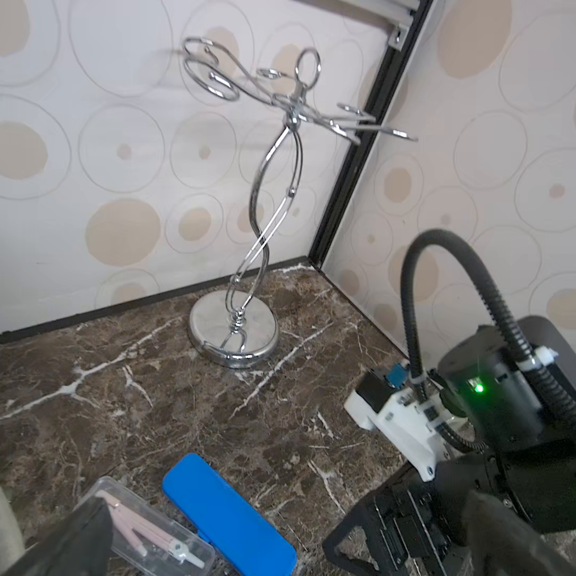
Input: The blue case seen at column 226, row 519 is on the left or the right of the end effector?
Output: Confirmed: left.
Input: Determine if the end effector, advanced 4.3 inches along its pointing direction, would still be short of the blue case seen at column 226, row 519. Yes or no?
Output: yes
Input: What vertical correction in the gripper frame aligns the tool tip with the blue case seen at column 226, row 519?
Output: The gripper should go 10.0 inches down.
